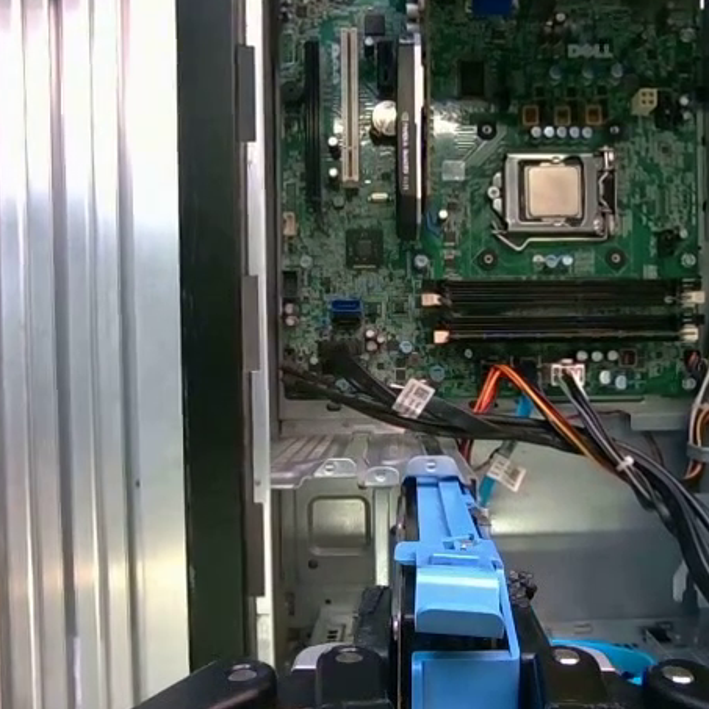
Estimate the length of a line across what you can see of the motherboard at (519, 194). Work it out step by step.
True size ≈ 24.2 cm
Edge pixels: (280, 194), (697, 194)
Size in pixels = 697 − 280 = 417 px
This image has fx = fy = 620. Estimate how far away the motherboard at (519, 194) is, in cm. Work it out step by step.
Depth = focal length × true size / size in pixels = 620 × 24.2 / 417 = 36.0 cm
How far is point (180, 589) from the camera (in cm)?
37.2
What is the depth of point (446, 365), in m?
0.35
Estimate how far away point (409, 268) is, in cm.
35.5
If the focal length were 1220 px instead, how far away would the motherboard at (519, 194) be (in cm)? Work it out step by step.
Depth = focal length × true size / size in pixels = 1220 × 24.2 / 417 = 70.8 cm
